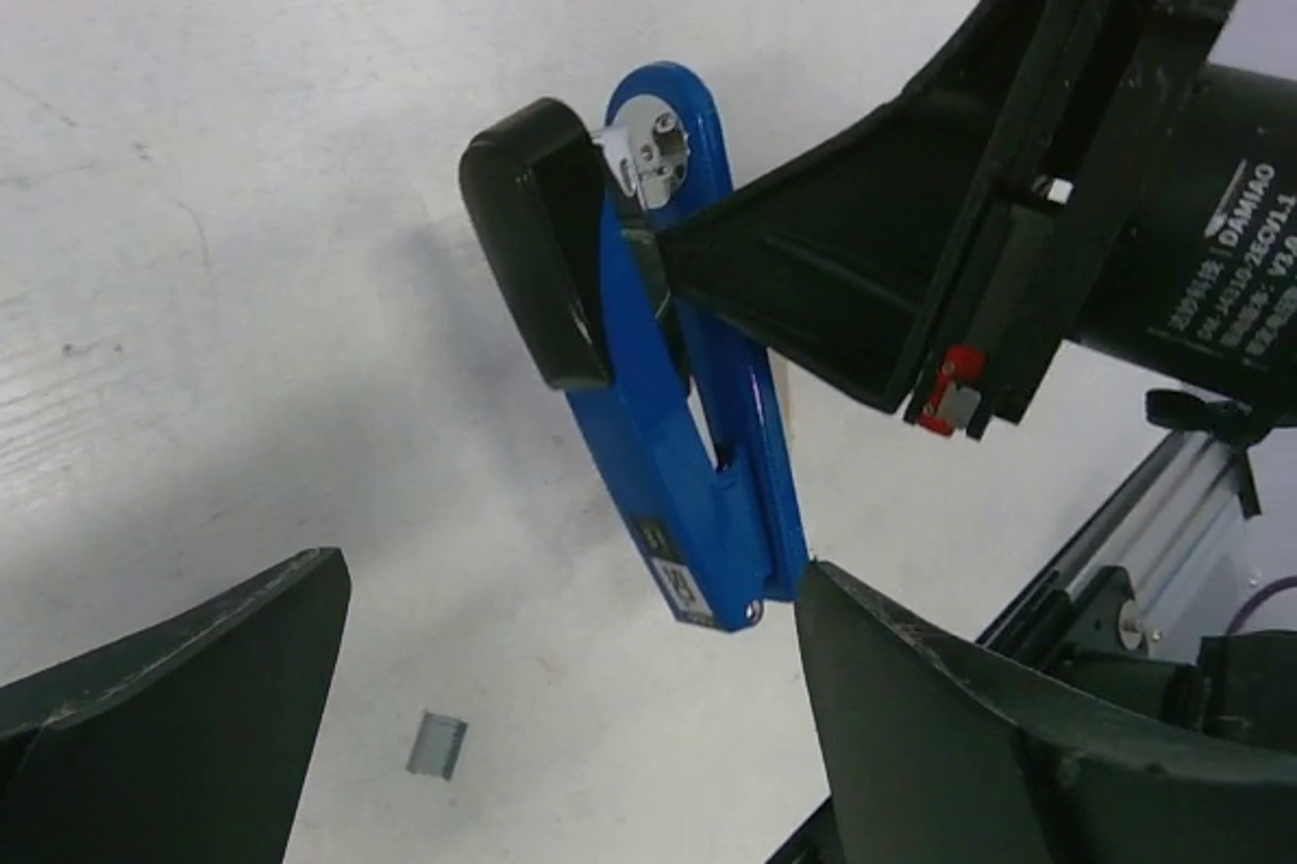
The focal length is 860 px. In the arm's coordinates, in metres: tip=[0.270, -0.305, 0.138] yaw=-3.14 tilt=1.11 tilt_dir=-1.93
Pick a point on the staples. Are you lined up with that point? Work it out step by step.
Staples: at (438, 745)
Spot straight below the gripper: (339, 573)
Offset right in the image ≈ 0.034 m
Offset up in the image ≈ -0.053 m
Image right, in the arm's axes = (cos(yaw), sin(yaw)) = (cos(-3.14), sin(-3.14)) = (-1.000, -0.002)
Image up, in the arm's axes = (-sin(yaw), cos(yaw)) = (0.002, -1.000)
Move = offset right × image right + offset up × image up = 0.034 × (-1.000, -0.002) + (-0.053) × (0.002, -1.000) = (-0.034, 0.053) m
Target = tip + move = (0.270, -0.305) + (-0.034, 0.053) = (0.236, -0.252) m
Length of the move = √((-0.034)² + 0.053²) = 0.063 m
Lined up (within 0.02 m)? 0.063 ≥ 0.02, so no
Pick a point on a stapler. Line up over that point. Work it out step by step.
Stapler: at (682, 458)
Spot straight below the gripper: (339, 573)
Offset right in the image ≈ 0.061 m
Offset up in the image ≈ 0.031 m
Image right, in the arm's axes = (cos(yaw), sin(yaw)) = (cos(-3.14), sin(-3.14)) = (-1.000, -0.002)
Image up, in the arm's axes = (-sin(yaw), cos(yaw)) = (0.002, -1.000)
Move = offset right × image right + offset up × image up = 0.061 × (-1.000, -0.002) + 0.031 × (0.002, -1.000) = (-0.061, -0.031) m
Target = tip + move = (0.270, -0.305) + (-0.061, -0.031) = (0.209, -0.336) m
Length of the move = √((-0.061)² + (-0.031)²) = 0.068 m
Lined up before moving (within 0.02 m)? 0.068 ≥ 0.02, so no
